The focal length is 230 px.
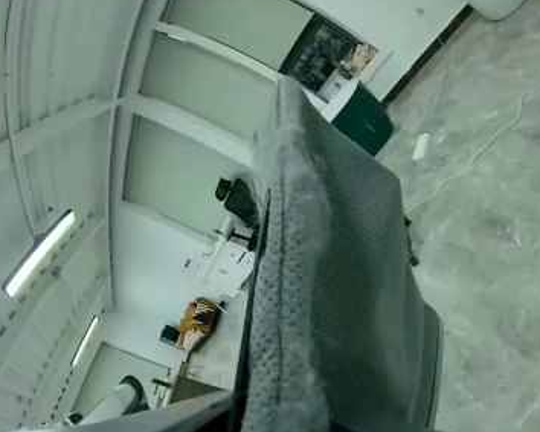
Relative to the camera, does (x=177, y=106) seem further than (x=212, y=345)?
No

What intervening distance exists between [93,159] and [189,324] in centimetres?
357.0

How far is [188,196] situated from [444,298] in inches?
135.88

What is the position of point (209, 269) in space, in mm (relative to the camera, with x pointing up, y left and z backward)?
(-811, 944, -3443)

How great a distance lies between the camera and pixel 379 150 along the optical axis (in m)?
2.09

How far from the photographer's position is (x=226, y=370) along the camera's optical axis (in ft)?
8.78

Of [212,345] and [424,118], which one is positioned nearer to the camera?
[424,118]

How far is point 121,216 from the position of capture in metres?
3.63

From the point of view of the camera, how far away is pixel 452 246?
3.144ft

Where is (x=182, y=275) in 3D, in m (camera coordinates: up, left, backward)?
(-1.157, 1.792, -4.364)

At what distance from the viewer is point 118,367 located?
4.39 meters

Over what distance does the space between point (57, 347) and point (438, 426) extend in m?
5.55

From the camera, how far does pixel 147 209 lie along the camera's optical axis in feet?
12.15

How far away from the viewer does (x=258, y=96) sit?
269.4cm

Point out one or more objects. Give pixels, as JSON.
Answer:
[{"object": "grey fabric dust bag", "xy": [330, 251]}]

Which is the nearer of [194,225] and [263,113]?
[263,113]

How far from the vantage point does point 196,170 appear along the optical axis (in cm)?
327.8

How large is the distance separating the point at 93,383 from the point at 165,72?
21.814 ft
